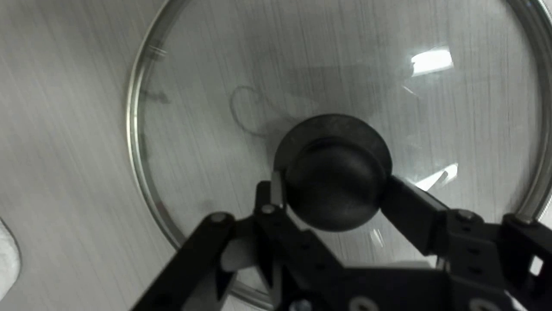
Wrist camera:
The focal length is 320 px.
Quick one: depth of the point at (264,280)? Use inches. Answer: ~4.8 in.
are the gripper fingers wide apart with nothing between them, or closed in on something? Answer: They're closed in around the knob.
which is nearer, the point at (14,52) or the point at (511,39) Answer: The point at (511,39).
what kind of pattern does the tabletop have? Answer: It has fine, streaky lines like brushed metal or wood grain.
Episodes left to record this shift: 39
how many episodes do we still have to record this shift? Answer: There are 39 episodes left to record.
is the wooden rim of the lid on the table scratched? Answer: the rim isn't wooden, it's shiny metal
